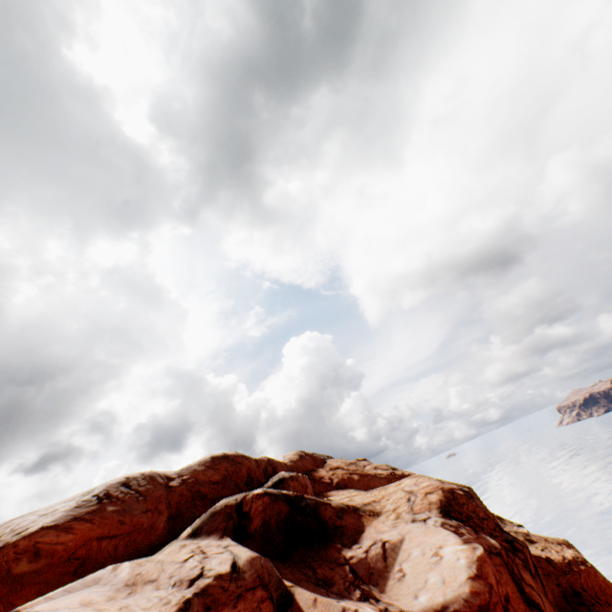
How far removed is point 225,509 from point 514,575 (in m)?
16.6

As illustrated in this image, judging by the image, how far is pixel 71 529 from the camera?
56.3 feet

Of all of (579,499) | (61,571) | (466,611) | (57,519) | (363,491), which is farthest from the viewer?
(579,499)

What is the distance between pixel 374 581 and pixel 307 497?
702 cm

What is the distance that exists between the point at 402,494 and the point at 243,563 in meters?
13.8

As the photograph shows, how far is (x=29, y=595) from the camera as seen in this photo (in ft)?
51.1

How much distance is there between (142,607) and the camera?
449 inches

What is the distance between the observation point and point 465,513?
784 inches

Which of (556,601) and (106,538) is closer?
(106,538)

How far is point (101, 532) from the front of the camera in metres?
18.0

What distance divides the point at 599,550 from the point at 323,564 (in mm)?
69918

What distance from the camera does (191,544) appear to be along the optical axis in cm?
1700

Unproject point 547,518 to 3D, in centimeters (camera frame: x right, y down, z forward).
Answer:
(6007, 5293, 7612)

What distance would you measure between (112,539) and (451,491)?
22149mm

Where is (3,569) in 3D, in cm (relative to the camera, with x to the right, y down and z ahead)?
(-1545, 1345, 1562)

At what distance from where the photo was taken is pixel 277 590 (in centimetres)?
1370

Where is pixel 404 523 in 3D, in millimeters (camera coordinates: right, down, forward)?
(6292, 13830, 19453)

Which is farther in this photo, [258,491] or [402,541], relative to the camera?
[258,491]

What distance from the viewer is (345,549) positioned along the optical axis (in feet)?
58.4

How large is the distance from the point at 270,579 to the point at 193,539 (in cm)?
639

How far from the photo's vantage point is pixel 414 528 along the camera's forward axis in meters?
18.5

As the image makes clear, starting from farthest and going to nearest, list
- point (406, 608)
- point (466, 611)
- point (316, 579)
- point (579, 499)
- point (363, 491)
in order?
point (579, 499), point (363, 491), point (316, 579), point (406, 608), point (466, 611)

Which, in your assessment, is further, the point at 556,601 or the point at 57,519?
the point at 556,601
